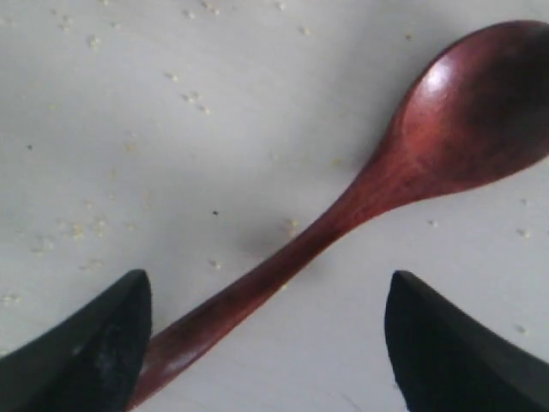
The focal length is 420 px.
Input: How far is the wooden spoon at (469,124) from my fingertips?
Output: That's about 7.5cm.
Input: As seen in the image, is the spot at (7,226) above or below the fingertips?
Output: The spot at (7,226) appears above the fingertips in the image.
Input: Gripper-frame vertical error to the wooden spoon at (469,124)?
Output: You'd move 4.7cm up.
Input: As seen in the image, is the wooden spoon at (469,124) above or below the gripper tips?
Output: The wooden spoon at (469,124) appears above the gripper tips in the image.
